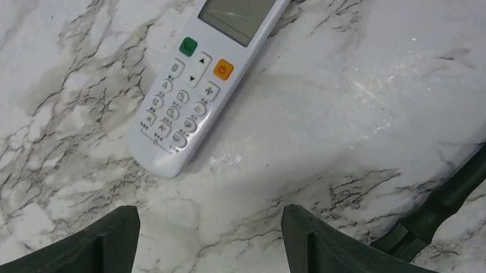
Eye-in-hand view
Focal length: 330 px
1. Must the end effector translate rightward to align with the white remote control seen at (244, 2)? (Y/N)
Y
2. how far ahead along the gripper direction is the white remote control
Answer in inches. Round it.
About 4 inches, forward only.
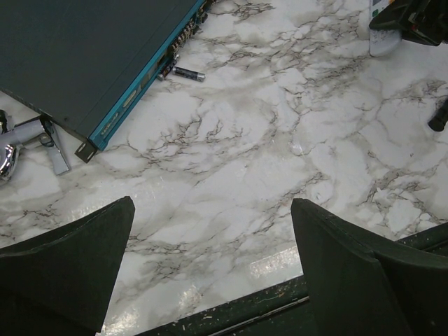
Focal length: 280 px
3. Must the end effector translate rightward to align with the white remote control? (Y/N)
Y
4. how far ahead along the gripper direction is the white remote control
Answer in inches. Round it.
About 13 inches, forward only.
